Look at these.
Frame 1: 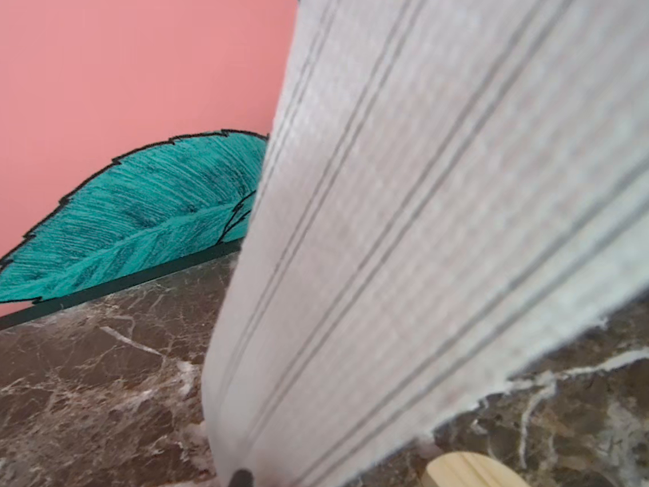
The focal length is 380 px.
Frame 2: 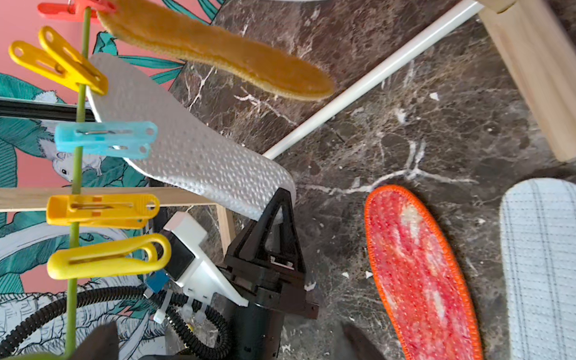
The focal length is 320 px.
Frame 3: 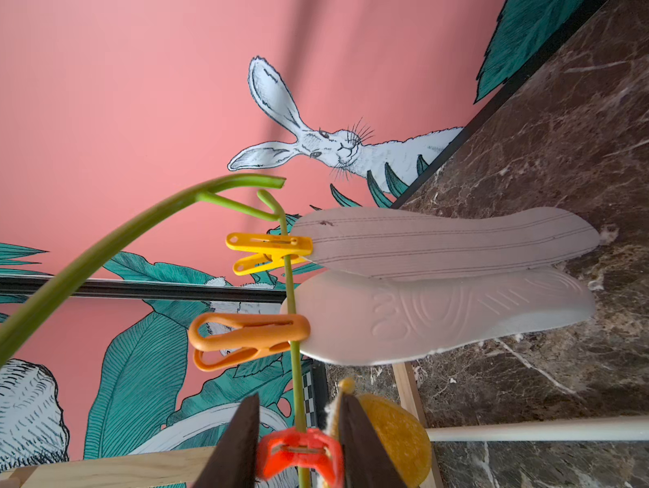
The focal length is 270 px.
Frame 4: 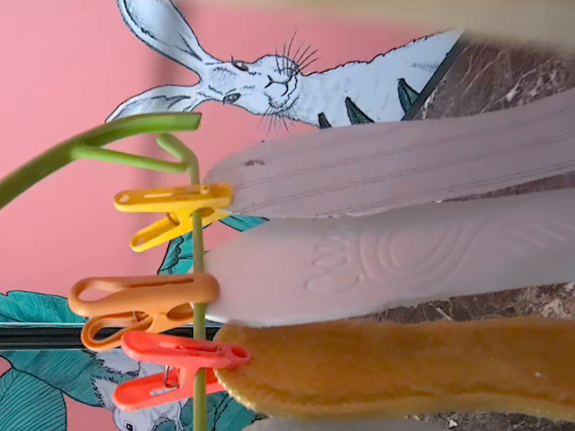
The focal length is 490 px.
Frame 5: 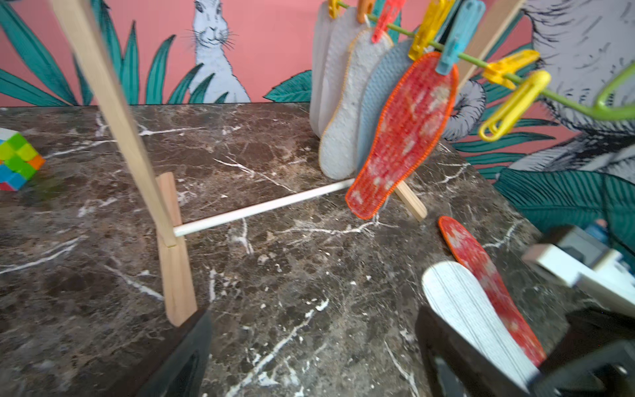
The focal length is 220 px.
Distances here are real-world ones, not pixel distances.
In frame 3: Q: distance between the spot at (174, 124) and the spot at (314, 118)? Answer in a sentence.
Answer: As the crow flies, the spot at (174, 124) to the spot at (314, 118) is 18.6 centimetres.
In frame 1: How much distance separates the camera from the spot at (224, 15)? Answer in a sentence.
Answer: Along the camera's viewing axis, the spot at (224, 15) is 22.3 centimetres out.
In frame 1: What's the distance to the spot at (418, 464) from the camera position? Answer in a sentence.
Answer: The distance between the lens and the spot at (418, 464) is 16.6 centimetres.
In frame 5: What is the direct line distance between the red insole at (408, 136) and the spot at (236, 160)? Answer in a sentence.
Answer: A straight line from the red insole at (408, 136) to the spot at (236, 160) would be 30.3 centimetres long.
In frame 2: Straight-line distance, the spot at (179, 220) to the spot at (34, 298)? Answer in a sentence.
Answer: Measured in 3D, the distance from the spot at (179, 220) to the spot at (34, 298) is 66.7 centimetres.
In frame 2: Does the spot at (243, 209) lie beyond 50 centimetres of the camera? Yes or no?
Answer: no
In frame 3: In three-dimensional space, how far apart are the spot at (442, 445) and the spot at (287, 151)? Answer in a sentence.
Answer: The distance of the spot at (442, 445) from the spot at (287, 151) is about 42.3 centimetres.
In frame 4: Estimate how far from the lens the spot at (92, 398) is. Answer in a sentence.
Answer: From where the picture was taken, the spot at (92, 398) is about 78.3 centimetres away.
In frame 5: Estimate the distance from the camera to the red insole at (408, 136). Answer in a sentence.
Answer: The camera sees the red insole at (408, 136) at a depth of 27.7 centimetres.
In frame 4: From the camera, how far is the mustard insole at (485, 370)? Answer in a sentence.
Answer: In camera coordinates, the mustard insole at (485, 370) has a depth of 18.9 centimetres.
